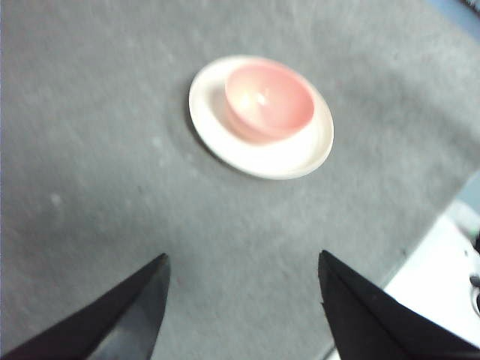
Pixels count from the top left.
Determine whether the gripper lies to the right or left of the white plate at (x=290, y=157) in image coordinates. left
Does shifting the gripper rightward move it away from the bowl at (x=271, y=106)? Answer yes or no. no
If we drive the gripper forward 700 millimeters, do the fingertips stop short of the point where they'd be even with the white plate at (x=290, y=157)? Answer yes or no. no
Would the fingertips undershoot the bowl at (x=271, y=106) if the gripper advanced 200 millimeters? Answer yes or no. yes
